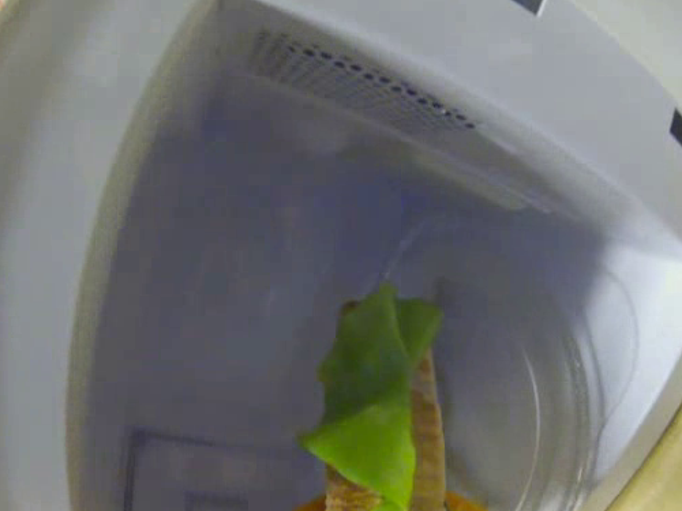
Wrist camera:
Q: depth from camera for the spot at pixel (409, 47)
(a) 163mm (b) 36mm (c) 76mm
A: c
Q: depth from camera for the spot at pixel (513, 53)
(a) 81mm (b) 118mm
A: a
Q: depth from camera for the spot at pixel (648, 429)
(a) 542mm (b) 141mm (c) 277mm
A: b
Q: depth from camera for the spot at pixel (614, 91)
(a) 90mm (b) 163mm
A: a
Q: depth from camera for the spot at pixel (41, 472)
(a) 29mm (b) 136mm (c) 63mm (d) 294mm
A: c
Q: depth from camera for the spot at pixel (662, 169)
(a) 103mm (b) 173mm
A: a
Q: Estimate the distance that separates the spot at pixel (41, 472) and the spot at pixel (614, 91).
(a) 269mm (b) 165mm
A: b
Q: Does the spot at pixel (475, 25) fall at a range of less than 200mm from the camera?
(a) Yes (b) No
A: a
